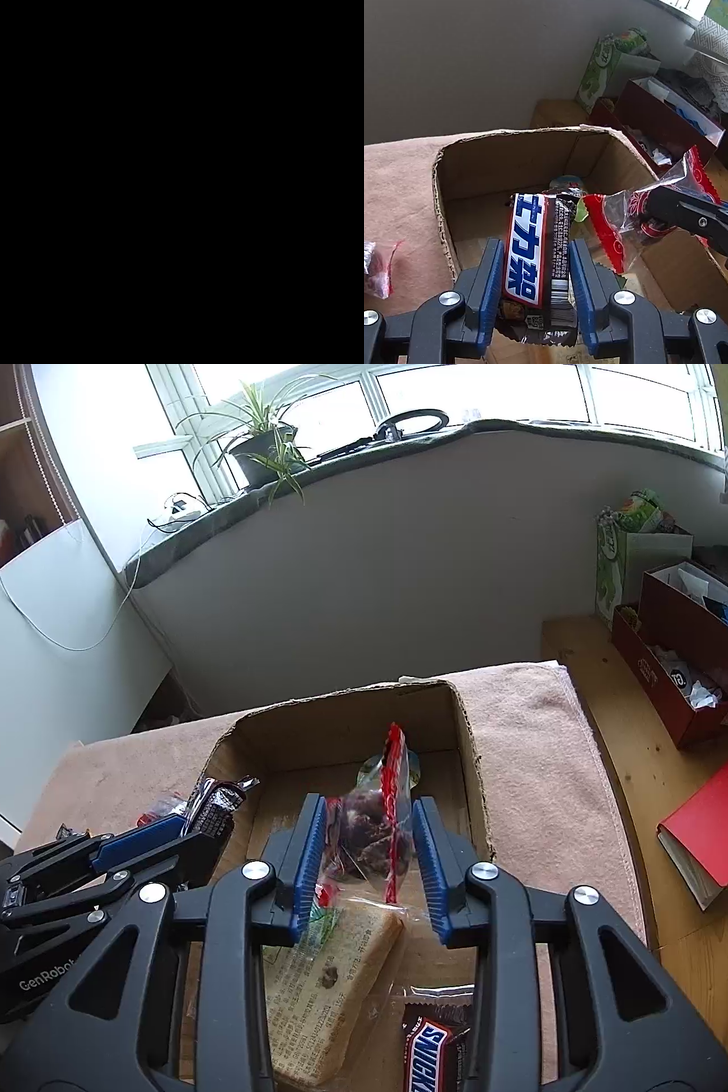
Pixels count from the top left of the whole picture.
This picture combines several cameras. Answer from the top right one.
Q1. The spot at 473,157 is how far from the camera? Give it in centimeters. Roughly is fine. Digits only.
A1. 20

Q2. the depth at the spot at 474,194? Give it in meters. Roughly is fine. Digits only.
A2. 0.23

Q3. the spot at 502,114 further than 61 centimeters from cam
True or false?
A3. True

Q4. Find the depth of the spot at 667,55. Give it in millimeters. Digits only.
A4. 921

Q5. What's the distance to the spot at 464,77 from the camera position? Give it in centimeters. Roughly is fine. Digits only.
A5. 67

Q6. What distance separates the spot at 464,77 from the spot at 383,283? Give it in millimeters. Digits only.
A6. 638

